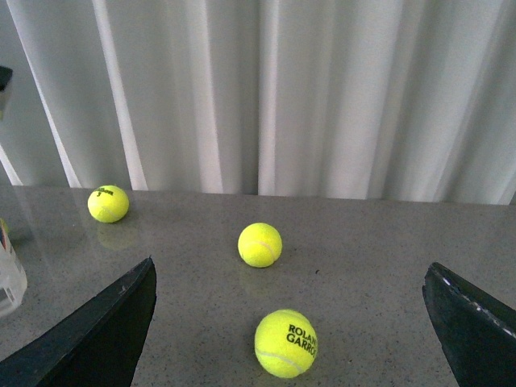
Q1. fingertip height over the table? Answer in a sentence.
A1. The drop is 0.275 m.

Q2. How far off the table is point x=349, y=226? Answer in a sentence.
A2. Its height is 0.000 m.

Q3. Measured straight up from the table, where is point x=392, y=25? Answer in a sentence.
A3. It's 0.338 m up.

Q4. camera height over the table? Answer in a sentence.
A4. The camera is at 0.343 m.

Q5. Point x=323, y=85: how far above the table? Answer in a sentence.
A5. Its height is 0.234 m.

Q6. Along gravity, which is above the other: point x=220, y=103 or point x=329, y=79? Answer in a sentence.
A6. It's point x=329, y=79.

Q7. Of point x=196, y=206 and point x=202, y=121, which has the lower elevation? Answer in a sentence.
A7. Point x=196, y=206 is lower.

